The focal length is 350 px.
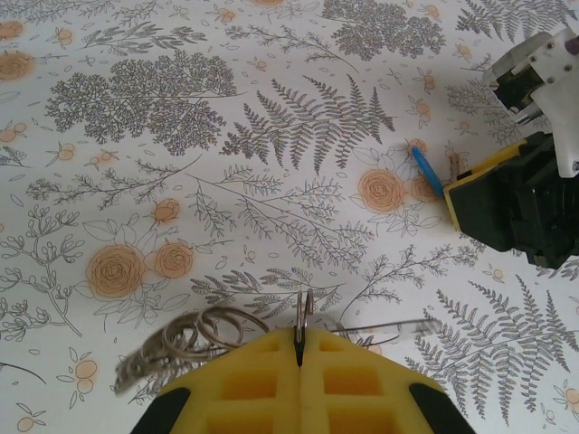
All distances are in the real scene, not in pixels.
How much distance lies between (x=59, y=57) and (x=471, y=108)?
1.249 ft

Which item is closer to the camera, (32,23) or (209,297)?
(209,297)

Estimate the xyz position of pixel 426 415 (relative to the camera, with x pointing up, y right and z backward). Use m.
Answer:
(-0.032, 0.021, -0.056)

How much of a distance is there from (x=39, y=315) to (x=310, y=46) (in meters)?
0.317

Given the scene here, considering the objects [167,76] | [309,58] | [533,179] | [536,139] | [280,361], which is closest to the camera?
[280,361]

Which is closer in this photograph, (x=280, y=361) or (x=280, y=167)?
(x=280, y=361)

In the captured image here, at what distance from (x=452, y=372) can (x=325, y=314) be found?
103 mm

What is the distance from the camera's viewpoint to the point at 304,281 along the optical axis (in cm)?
26.6

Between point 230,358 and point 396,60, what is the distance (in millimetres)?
351

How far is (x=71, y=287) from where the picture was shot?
0.804 feet

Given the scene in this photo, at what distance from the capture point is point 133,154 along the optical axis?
283mm

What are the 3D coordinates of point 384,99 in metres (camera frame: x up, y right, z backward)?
(0.112, 0.087, -0.330)

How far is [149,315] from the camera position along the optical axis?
0.245 m

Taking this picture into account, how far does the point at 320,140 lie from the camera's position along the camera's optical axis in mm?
307

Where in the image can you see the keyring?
(194, 326)

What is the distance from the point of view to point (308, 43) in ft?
1.121

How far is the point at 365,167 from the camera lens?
0.304m

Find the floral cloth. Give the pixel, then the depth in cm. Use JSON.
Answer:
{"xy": [271, 117], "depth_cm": 30.9}

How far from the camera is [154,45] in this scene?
32.0cm
